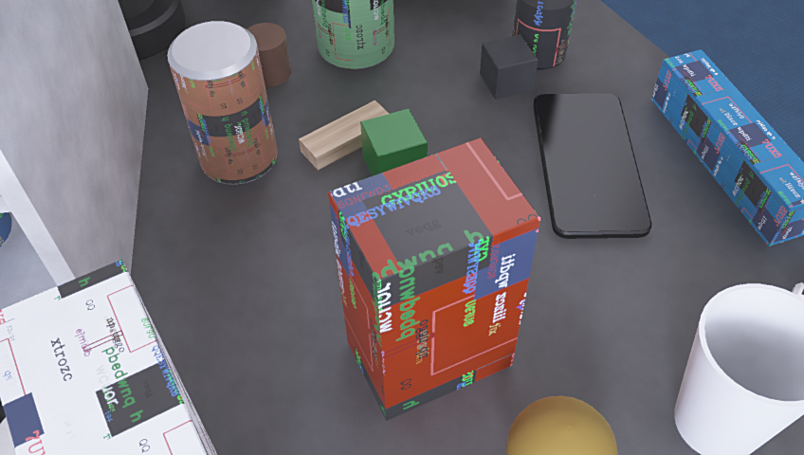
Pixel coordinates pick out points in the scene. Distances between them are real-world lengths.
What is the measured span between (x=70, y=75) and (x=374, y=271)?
0.263 meters

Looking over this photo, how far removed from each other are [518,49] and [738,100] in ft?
0.622

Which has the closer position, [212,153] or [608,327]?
[608,327]

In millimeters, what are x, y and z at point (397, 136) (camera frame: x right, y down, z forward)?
(-3, -74, 647)

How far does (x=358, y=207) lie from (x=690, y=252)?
310 millimetres

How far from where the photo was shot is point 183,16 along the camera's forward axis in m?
0.795

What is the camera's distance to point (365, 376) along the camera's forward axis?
1.826ft

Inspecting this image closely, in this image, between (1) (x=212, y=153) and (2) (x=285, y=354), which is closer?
(2) (x=285, y=354)

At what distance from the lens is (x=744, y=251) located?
623 millimetres

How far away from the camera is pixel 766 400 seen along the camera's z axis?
433mm

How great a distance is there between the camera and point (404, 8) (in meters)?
0.818

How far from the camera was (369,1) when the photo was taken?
2.297ft

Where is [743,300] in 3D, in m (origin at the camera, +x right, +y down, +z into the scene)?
(0.207, 0.044, 0.486)

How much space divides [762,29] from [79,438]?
6.607 ft

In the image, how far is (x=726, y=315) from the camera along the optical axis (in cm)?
49.3

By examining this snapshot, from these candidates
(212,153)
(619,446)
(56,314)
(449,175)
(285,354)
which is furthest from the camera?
(212,153)

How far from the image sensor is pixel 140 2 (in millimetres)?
755
